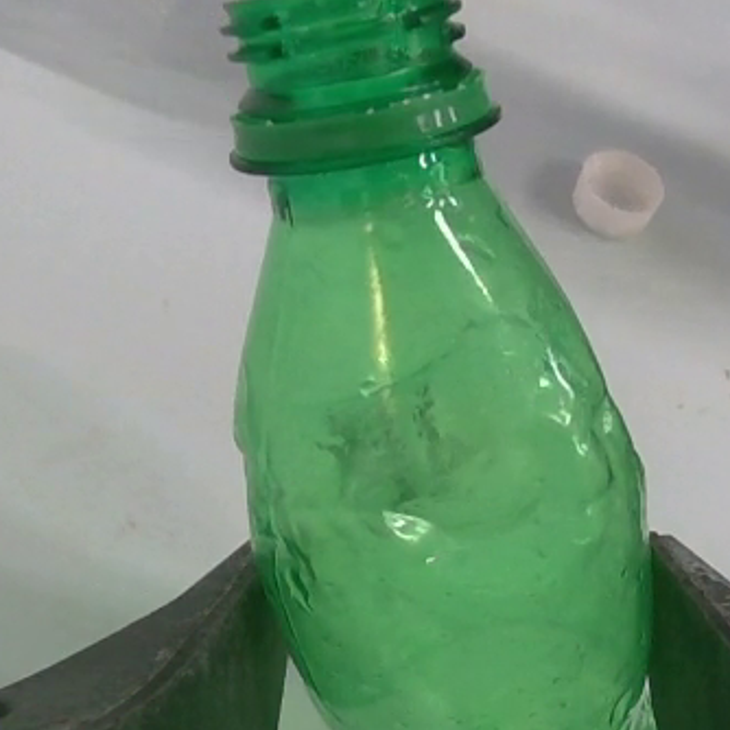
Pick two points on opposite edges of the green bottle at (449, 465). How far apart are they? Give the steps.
Real size ≈ 5.2 cm
Edge pixels: (250, 497), (628, 437)
Size in the image = √((628 − 250)² + (497 − 437)²) = 383 px
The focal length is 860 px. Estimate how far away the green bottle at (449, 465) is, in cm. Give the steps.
Distance from the camera = focal length × real size ÷ size in the image = 860 × 5.2 ÷ 383 = 11.7 cm
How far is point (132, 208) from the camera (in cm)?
26.4
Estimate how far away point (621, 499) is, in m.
0.117
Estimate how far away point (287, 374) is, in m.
0.107
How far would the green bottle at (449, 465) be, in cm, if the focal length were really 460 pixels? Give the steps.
Distance from the camera = focal length × real size ÷ size in the image = 460 × 5.2 ÷ 383 = 6.2 cm
